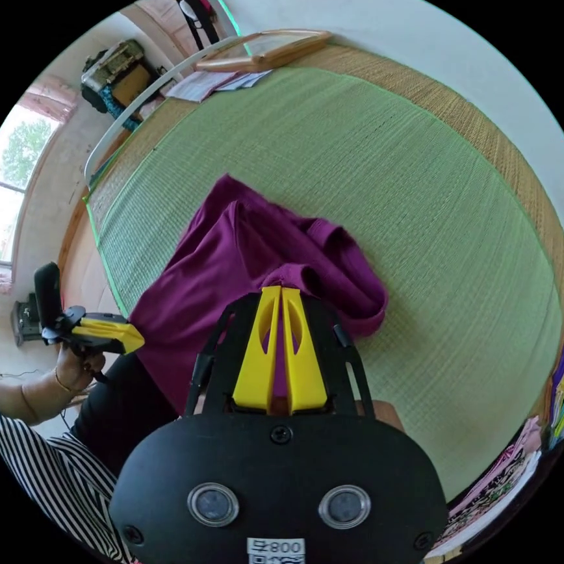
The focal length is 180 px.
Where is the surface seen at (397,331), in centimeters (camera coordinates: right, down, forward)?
(18.0, 7.3, 24.3)

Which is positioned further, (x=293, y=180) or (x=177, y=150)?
(x=177, y=150)

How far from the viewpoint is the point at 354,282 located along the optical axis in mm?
252

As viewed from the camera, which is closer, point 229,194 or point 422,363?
point 422,363

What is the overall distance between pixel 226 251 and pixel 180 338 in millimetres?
174

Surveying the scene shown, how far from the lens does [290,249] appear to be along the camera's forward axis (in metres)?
0.269

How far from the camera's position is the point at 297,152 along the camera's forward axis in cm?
31.4

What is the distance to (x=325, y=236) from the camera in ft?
0.840

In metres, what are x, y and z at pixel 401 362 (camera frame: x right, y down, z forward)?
(0.190, 0.124, 0.235)

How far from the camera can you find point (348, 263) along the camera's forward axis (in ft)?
0.843

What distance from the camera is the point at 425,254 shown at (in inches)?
9.69

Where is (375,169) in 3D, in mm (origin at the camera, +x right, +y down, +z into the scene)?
(172, -211, 277)

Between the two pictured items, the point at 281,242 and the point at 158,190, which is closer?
the point at 281,242

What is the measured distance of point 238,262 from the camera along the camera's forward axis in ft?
0.903

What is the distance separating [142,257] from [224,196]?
258 mm

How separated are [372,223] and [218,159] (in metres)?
0.356

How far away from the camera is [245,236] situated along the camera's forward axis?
10.73 inches

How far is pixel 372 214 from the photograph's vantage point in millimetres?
272

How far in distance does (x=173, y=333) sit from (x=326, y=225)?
31.4cm

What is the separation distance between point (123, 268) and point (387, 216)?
61.2 centimetres

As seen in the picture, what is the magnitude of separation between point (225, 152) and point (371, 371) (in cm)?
52.6
